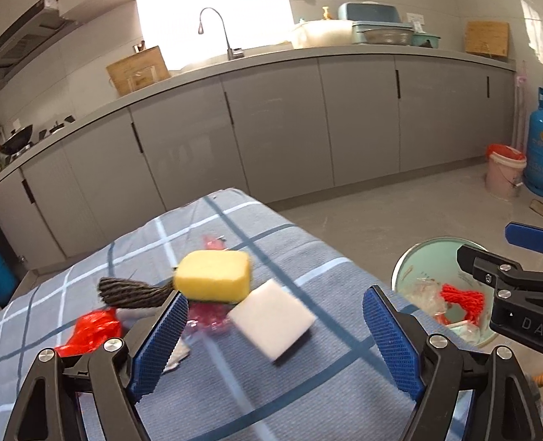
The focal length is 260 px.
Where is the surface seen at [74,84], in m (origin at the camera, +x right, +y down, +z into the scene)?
(-1.342, -0.927, 1.198)

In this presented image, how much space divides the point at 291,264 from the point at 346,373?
14.7 centimetres

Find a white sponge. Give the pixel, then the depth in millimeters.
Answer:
(272,317), 204 millimeters

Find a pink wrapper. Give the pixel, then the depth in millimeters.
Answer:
(209, 321), 229 millimeters

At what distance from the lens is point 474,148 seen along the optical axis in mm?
1295

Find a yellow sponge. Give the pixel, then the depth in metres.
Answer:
(213,275), 0.222 metres

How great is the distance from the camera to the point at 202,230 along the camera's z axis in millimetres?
401

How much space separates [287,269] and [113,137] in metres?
1.100

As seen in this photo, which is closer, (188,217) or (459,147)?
(188,217)

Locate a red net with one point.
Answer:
(463,298)

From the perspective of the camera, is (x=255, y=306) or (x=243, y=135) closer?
(x=255, y=306)

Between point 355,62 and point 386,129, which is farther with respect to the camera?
point 386,129

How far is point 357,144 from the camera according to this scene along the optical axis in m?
1.193

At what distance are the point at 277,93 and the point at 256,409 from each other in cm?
109.7

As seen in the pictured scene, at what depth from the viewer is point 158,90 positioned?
36.11 inches

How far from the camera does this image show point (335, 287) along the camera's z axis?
10.17 inches

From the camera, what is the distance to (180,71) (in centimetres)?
134.3

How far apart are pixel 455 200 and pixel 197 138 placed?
1326mm

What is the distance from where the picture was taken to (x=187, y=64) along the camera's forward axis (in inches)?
52.25

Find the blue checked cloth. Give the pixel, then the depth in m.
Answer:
(259,401), 0.172 m

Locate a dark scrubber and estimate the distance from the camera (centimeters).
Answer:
(129,294), 24.4 centimeters

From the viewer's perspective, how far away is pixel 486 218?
3.139 feet

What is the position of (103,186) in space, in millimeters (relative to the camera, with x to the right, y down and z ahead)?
(-833, -171, 1086)
